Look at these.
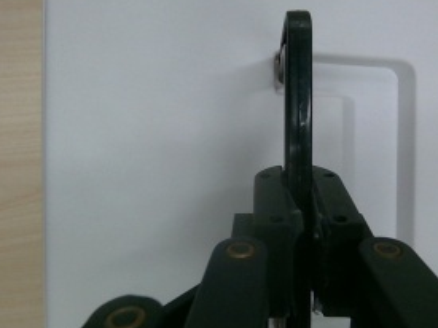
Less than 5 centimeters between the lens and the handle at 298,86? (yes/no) no
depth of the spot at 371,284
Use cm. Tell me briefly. The spot at 371,284 sits 6.3 centimeters from the camera.
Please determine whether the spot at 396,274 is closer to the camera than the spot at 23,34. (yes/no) yes
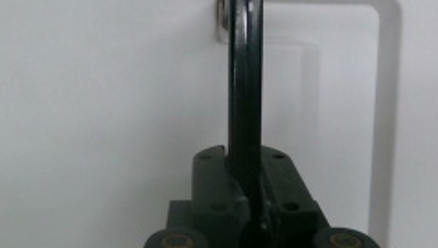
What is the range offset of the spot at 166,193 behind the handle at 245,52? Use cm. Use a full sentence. Depth-wise, the spot at 166,193 exceeds the handle at 245,52 by 7.9 centimeters.
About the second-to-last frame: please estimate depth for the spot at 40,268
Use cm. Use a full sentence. The spot at 40,268 appears at a camera distance of 30.7 centimeters.
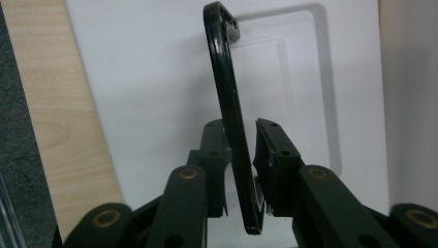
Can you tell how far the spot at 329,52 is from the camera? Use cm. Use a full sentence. The picture puts the spot at 329,52 at a depth of 13.7 centimeters.
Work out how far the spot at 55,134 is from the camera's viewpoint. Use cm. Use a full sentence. From the lens, the spot at 55,134 is about 15.5 centimeters away.
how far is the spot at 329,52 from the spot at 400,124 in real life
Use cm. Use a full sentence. The spot at 329,52 lies at a distance from the spot at 400,124 of about 6.6 centimeters.
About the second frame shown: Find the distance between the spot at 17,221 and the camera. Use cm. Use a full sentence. Measured from the camera, the spot at 17,221 is 16.0 centimeters away.
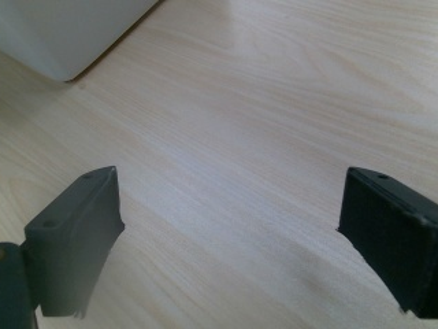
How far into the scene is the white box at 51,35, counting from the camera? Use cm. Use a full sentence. The white box at 51,35 is at a depth of 18.0 centimeters.
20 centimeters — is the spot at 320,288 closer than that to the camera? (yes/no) yes
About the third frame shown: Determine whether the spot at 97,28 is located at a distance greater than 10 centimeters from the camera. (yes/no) yes
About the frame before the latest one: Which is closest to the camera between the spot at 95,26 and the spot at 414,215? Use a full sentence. Of the spot at 95,26 and the spot at 414,215, the camera is closer to the spot at 414,215.
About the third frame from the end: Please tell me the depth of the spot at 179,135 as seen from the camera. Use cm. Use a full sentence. Measured from the camera, the spot at 179,135 is 16.5 centimeters away.
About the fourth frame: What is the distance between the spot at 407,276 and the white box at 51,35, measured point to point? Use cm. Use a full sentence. The distance of the spot at 407,276 from the white box at 51,35 is about 21.3 centimeters.
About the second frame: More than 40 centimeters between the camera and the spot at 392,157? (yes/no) no
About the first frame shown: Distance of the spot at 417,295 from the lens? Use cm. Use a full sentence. From the lens, the spot at 417,295 is about 5.6 centimeters away.
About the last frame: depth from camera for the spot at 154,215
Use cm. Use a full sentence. From the lens, the spot at 154,215 is about 16.0 centimeters away.
